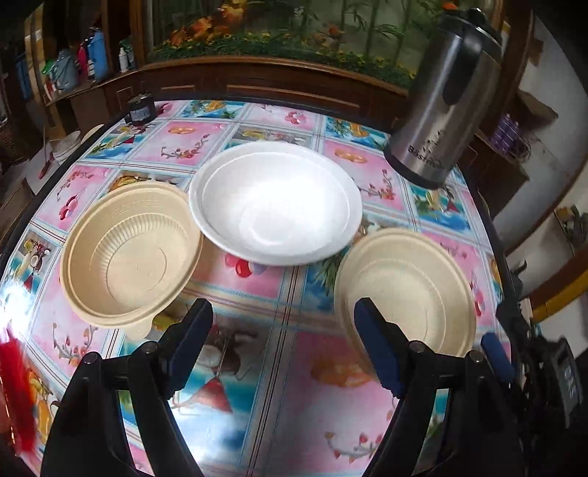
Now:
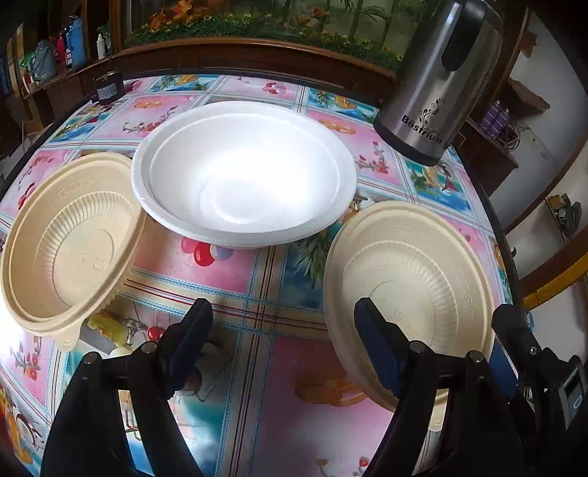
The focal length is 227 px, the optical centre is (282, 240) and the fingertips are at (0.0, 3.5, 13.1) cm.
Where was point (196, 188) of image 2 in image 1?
[237, 214]
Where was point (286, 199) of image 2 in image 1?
[307, 227]
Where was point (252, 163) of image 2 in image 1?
[281, 195]
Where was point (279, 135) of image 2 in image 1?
[302, 172]
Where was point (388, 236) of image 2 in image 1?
[389, 255]
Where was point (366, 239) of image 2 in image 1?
[370, 258]
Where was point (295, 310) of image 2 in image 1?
[313, 312]
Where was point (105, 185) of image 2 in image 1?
[156, 208]
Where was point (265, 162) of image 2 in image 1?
[291, 194]
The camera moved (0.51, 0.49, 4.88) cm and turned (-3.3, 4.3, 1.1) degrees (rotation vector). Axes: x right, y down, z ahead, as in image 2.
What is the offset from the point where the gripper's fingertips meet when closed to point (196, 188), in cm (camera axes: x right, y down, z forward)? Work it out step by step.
Same point in image 1: (237, 214)
Lens distortion: too large to triangulate
Depth: about 17.4 cm
Right of the camera: about -7.1 cm
Down from the camera: about -4.3 cm
Offset = (right, down, depth) - fingertips = (-7.1, -4.3, 17.4) - (0.0, 3.5, 13.1) = (-7.1, -7.8, 4.3) cm
Between the fingers? no
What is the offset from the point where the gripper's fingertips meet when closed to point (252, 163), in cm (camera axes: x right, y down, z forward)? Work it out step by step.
Same point in image 1: (281, 195)
Lens distortion: too large to triangulate
Depth: about 19.1 cm
Right of the camera: about -2.7 cm
Down from the camera: about -6.8 cm
Offset = (right, down, depth) - fingertips = (-2.7, -6.8, 19.1) - (0.0, 3.5, 13.1) = (-2.7, -10.3, 6.0) cm
Between the fingers? no
